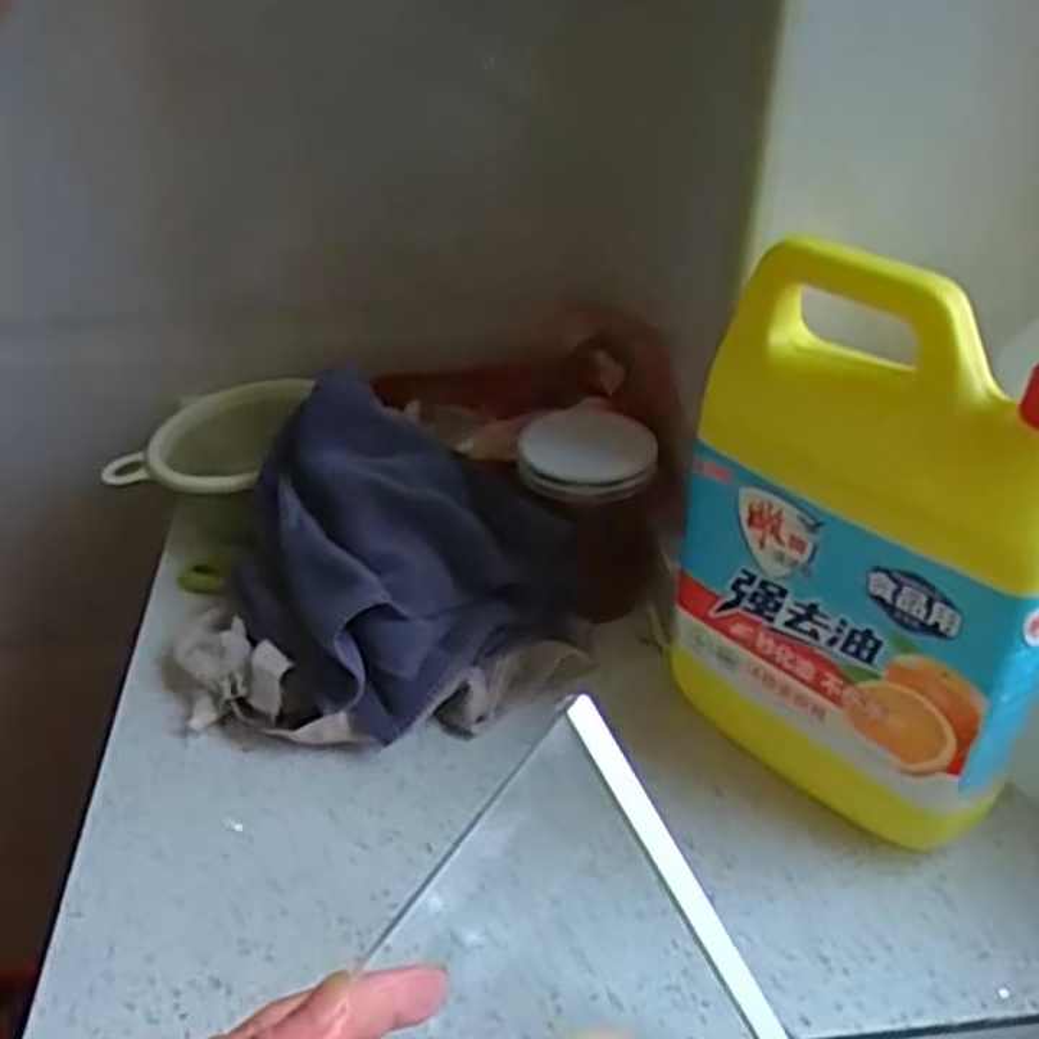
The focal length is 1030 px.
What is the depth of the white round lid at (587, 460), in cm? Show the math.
Opposite edges: (516, 454), (658, 454)
Real size ≈ 8.6 cm
Apparent size = 658 - 516 = 142 px
Distance from the camera = focal length · real size / apparent size = 1030 · 8.6 / 142 = 62.4 cm
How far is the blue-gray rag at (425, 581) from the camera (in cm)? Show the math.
Opposite edges: (275, 437), (557, 635)
Real size ≈ 20.3 cm
Apparent size = √((557 - 275)² + (635 - 437)²) = 345 px
Distance from the camera = focal length · real size / apparent size = 1030 · 20.3 / 345 = 60.6 cm
